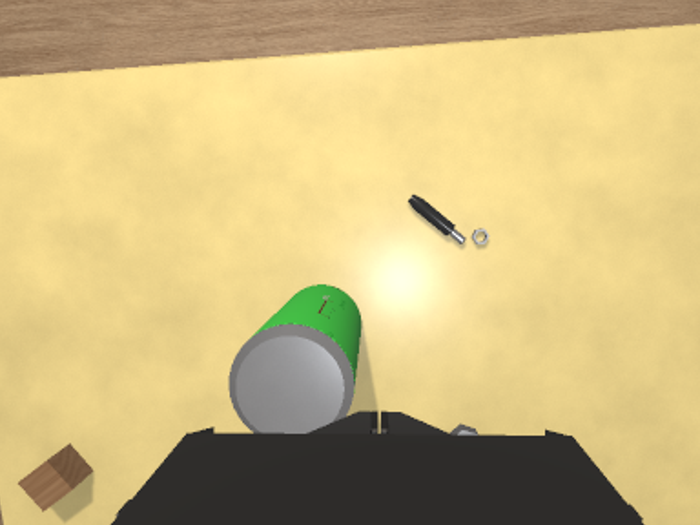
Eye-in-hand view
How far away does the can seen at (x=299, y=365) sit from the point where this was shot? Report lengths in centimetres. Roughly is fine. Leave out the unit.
21
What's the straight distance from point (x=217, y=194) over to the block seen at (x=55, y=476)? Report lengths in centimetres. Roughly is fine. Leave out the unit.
21
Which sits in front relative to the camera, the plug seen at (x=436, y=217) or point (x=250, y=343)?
point (x=250, y=343)
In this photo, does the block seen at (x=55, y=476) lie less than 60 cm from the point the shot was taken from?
Yes
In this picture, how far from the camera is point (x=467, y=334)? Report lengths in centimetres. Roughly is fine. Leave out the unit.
34
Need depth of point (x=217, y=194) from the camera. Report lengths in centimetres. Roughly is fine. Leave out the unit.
34
